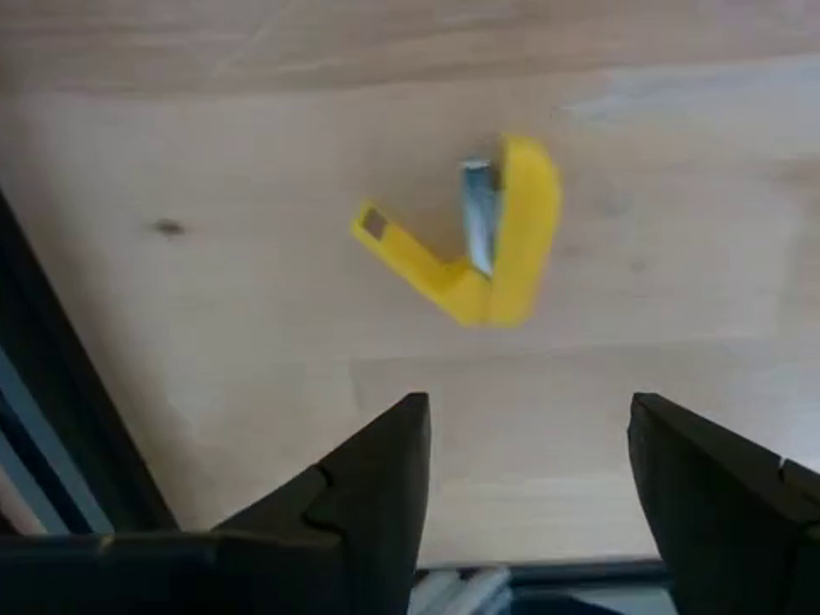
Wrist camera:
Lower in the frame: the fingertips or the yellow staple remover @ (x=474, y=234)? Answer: the fingertips
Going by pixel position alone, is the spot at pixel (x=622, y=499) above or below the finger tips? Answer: below
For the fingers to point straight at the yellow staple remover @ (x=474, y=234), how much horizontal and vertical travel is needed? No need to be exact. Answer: left 1 cm, up 3 cm
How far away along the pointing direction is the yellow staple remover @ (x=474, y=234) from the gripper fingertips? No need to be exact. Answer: approximately 2 cm
